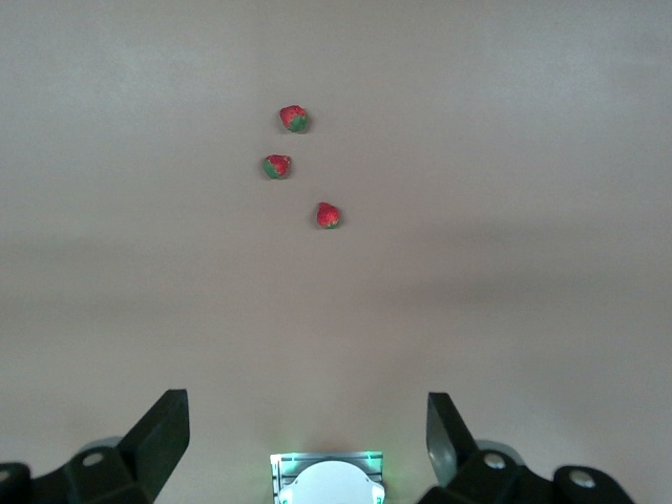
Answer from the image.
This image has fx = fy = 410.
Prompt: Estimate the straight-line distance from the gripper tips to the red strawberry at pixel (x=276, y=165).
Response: I'd put it at 0.426 m.

